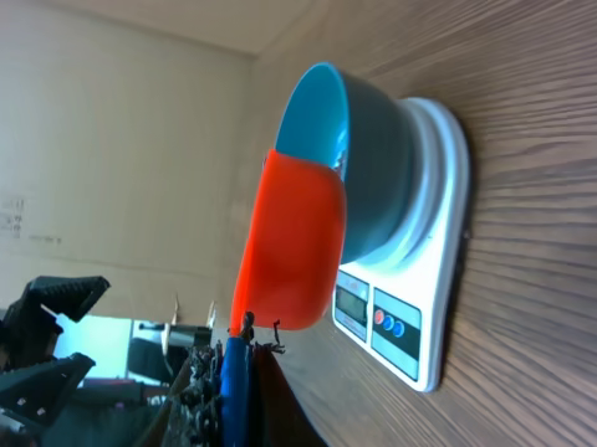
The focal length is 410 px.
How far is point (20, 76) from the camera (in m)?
0.931
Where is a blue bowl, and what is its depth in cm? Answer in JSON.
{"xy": [357, 129], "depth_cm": 25.3}
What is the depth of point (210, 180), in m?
1.108
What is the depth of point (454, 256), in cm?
27.8
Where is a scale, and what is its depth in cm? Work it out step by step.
Location: (391, 299)
Edges: (381, 363), (426, 99)
Size in pixels = √((426 - 381)² + (363 - 99)²) = 268 px
Real size ≈ 21.5 cm
Distance from the camera = focal length × real size / size in pixels = 410 × 21.5 / 268 = 32.9 cm
